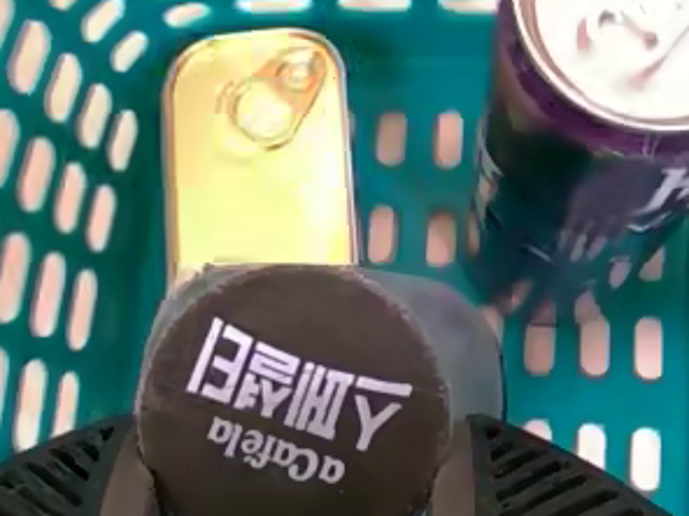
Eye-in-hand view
Q1. For this image, determine the depth of the spot at [122, 370]. Answer in inches.
A1. From the look of it, the spot at [122, 370] is 12.2 inches from the camera.

Q2. From where the camera sits, does the spot at [450, 196] lie nearer than the spot at [499, 122]?
A2. No.

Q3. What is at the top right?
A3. It is a dark purple drink can with a silver top.

Q4. The coffee bottle @ [292, 407] — depth in inches?
A4. From where the picture was taken, the coffee bottle @ [292, 407] is about 4.4 inches away.

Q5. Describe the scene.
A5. A teal plastic basket with slotted holes is seen from above, holding a gold tin with a pull tab and a dark purple drink can. In front is a container with a dark brown lid printed with white text, including "aCafela" upside down. Dark ridged gripper fingers are on either side of it.

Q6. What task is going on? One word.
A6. Grasping

Q7. Which is closer to the camera if you compare the spot at [254, 396] and the spot at [392, 89]?
A7. In the depth comparison of the spot at [254, 396] and the spot at [392, 89], the closer one is the spot at [254, 396].

